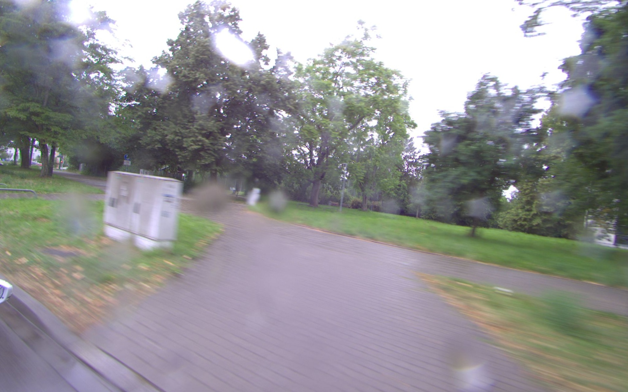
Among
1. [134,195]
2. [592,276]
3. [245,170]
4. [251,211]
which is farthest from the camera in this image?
[245,170]

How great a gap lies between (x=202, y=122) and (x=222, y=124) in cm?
403

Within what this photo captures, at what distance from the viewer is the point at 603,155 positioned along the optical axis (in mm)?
13197

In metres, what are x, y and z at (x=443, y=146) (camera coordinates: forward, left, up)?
(13.78, -5.47, 2.42)

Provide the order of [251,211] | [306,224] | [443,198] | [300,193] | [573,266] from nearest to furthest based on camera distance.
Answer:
1. [573,266]
2. [306,224]
3. [443,198]
4. [251,211]
5. [300,193]

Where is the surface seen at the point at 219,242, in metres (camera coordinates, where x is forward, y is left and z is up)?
(7.39, 2.20, -0.82)

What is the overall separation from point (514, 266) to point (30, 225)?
1094cm

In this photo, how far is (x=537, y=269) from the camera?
764cm

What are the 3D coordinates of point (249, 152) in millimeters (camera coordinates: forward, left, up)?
(23359, 4786, 3623)

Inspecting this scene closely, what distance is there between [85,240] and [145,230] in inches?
58.0

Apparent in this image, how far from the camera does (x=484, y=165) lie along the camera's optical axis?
12.9 metres

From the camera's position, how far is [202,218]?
10007 mm

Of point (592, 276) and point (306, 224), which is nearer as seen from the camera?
point (592, 276)

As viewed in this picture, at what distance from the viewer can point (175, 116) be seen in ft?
76.9

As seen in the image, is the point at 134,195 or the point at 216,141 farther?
the point at 216,141

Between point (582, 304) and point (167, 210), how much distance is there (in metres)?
6.65

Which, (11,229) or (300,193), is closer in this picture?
(11,229)

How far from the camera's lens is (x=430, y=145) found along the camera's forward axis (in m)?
15.5

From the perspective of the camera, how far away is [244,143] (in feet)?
76.4

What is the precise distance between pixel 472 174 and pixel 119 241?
1134 cm

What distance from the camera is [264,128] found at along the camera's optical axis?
24367 millimetres

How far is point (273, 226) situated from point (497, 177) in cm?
1024

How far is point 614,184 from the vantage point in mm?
12289
